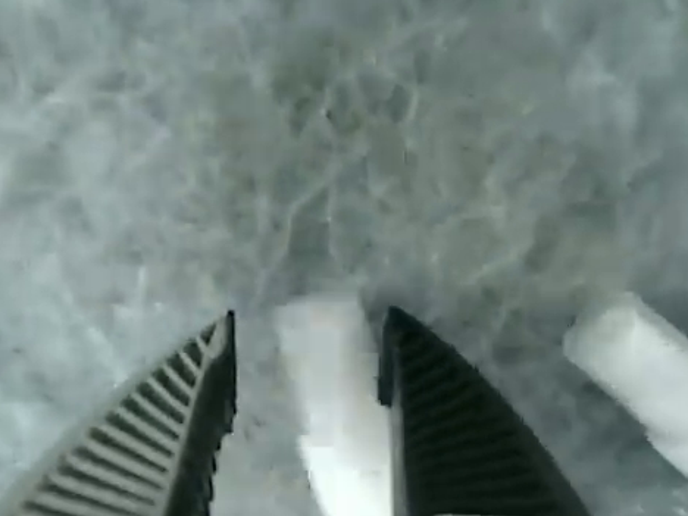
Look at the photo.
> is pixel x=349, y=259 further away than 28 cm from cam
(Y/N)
N
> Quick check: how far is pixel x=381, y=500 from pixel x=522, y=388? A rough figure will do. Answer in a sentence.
It comes to 4 cm.
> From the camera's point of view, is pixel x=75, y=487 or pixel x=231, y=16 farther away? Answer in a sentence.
Pixel x=231, y=16 is the farther one.
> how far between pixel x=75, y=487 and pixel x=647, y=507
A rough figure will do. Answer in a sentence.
I'd say 11 cm.
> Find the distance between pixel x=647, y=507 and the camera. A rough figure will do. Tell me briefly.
Depth: 14 cm.
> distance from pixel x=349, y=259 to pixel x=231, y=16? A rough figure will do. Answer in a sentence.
It's about 5 cm.
